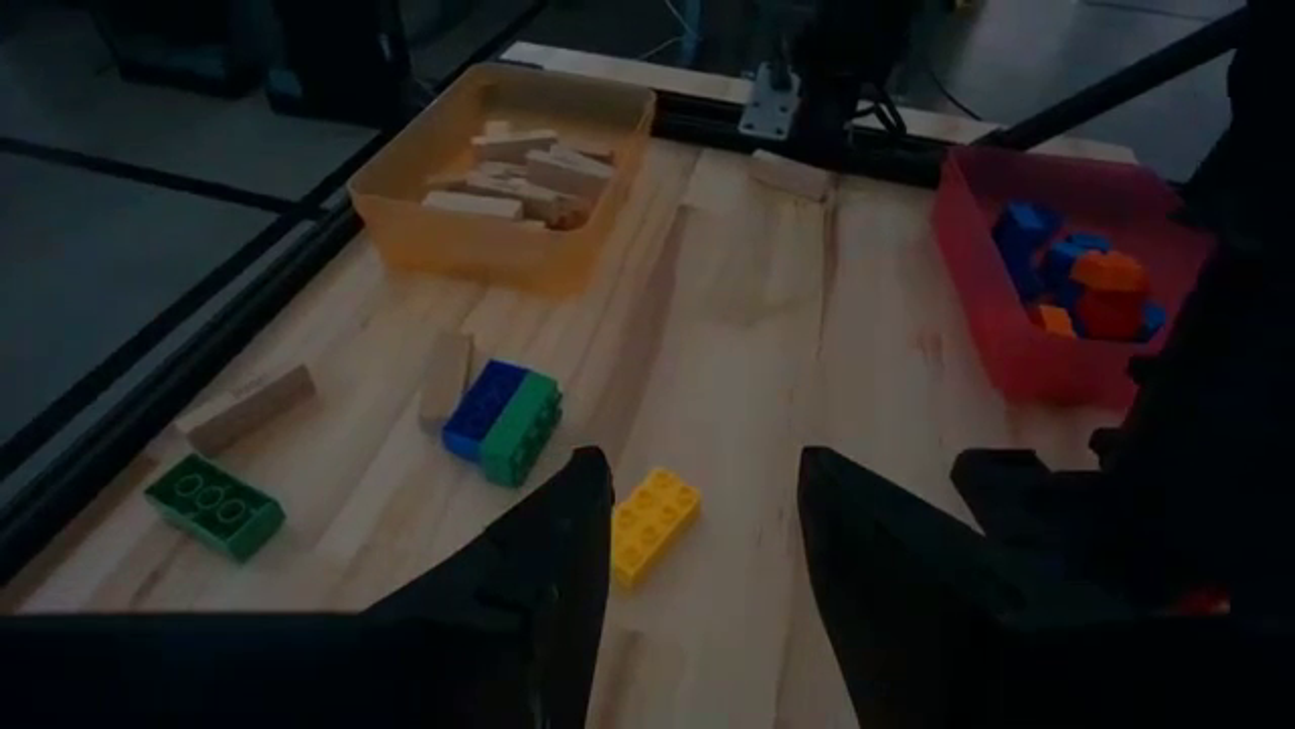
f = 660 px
<question>Give your best guess for how wide the green brick near (x=199, y=497) is.
Options: 7 cm | 3 cm</question>
<answer>3 cm</answer>
<question>I need the actual distance from the tan wooden block near (x=239, y=408) to the orange tray near (x=452, y=244), not the on-screen one.
Options: 18 cm | 78 cm | 38 cm | 9 cm</question>
<answer>18 cm</answer>
<question>Can you tell me which is farther away, the small yellow plastic brick near (x=654, y=515) or the orange tray near (x=452, y=244)?
Options: the small yellow plastic brick | the orange tray</question>
<answer>the orange tray</answer>
<question>How much distance separates the camera from the tan wooden block near (x=239, y=408)?
Options: 39 cm | 5 cm | 20 cm | 10 cm</question>
<answer>39 cm</answer>
